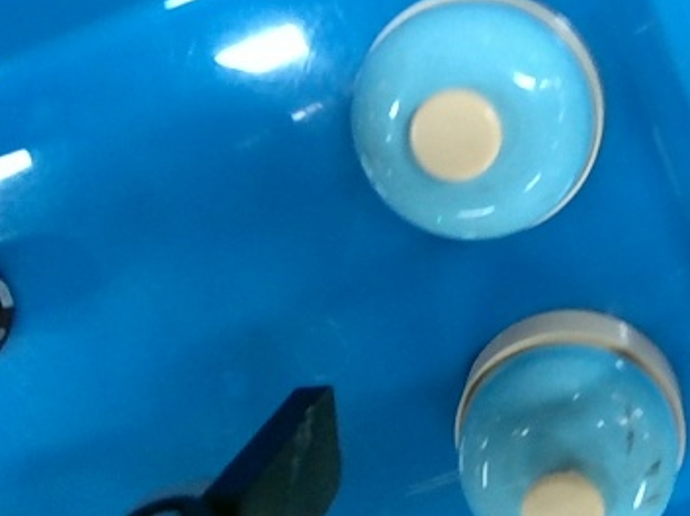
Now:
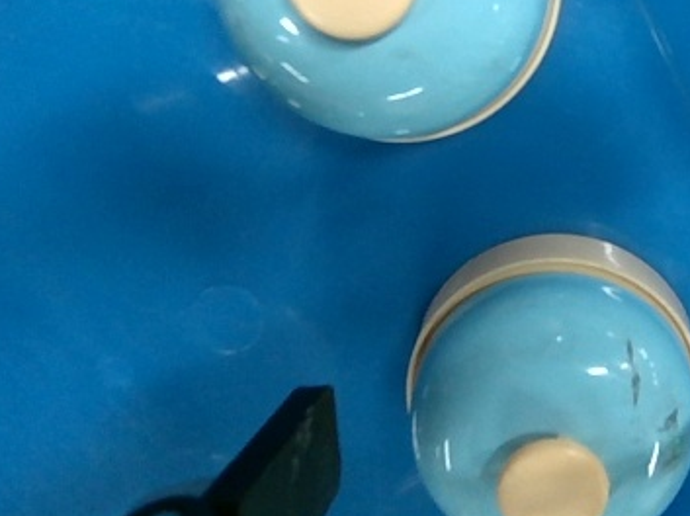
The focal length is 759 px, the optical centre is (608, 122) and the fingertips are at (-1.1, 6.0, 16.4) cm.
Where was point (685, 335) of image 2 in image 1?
[672, 398]
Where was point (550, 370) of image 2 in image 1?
[567, 420]
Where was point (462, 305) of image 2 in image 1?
[505, 361]
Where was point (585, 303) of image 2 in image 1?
[597, 371]
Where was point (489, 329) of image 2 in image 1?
[525, 383]
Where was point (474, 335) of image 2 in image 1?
[513, 385]
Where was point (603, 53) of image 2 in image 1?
[629, 177]
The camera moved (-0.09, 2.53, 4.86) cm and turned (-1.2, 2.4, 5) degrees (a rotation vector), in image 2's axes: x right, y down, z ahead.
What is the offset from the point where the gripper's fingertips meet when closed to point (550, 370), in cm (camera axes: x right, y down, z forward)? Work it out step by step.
Match in image 1: (567, 420)
Lens distortion: small, but there's too little parallax to triangulate reliably
Estimated depth ≈ 13.9 cm
Right of the camera = (x − centre x) × depth ÷ focal length = (550 − 608) × 13.9 ÷ 759 = -1.1 cm
Down from the camera = (y − centre y) × depth ÷ focal length = (370 − 122) × 13.9 ÷ 759 = 4.5 cm
From the fingertips = (right, down, depth) − fingertips = (-1.1, 4.5, 13.9) − (-1.1, 6.0, 16.4) = (0.0, -1.5, -2.5) cm
Would closing now pinch that exact spot? maybe
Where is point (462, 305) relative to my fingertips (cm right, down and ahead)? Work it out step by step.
Match in image 1: (505, 361)
Lens distortion: small
Without the rotation = (505, 361) rotated by (1.2, -2.4, -5) degrees = (494, 354)
Parallax in y = 354 − 305 = 49 px
Pixels from centre = 354 − 122 = 232 px
Depth = (focal length × move down − pixels from centre × move ahead) ÷ parallax = (759 × 2.53 − 232 × 4.86) ÷ 49 = (1920.27 − 1127.52) ÷ 49 = 792.75 ÷ 49 = 16.2 cm
Right of the camera = (x − centre x) × depth ÷ focal length = (462 − 608) × 16.2 ÷ 759 = -3.1 cm
Down from the camera = (y − centre y) × depth ÷ focal length = (305 − 122) × 16.2 ÷ 759 = 3.9 cm
From the fingertips = (right, down, depth) − fingertips = (-3.1, 3.9, 16.2) − (-1.1, 6.0, 16.4) = (-2.0, -2.1, -0.2) cm
Would closing now pinch that exact spot? no
